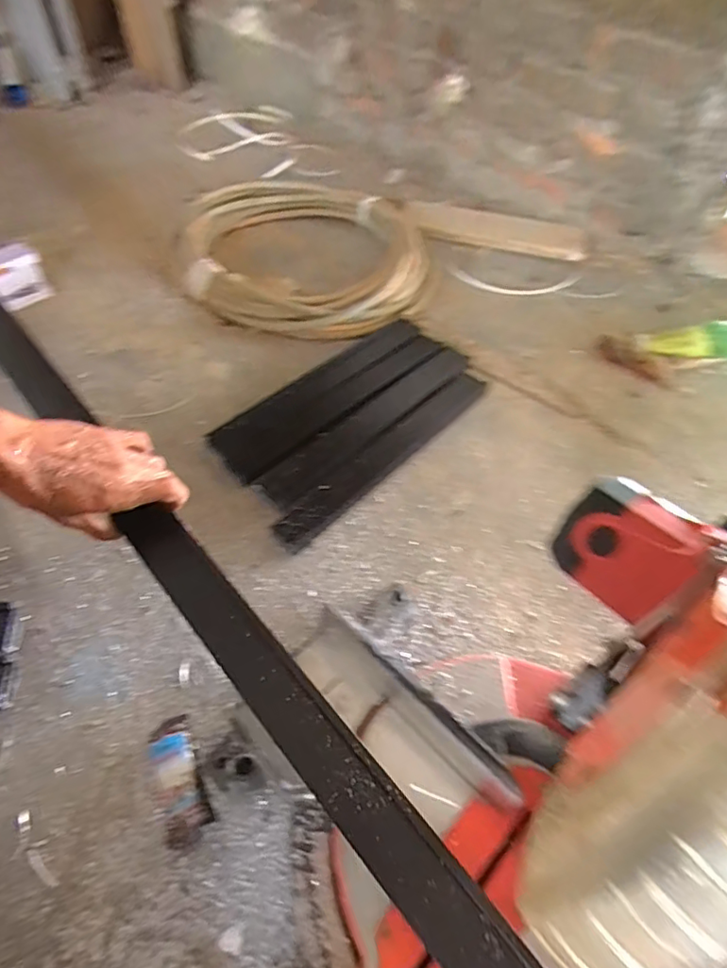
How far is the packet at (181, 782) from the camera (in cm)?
48.9
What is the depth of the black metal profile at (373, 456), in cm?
73.2
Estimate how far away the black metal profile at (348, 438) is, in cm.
75.8
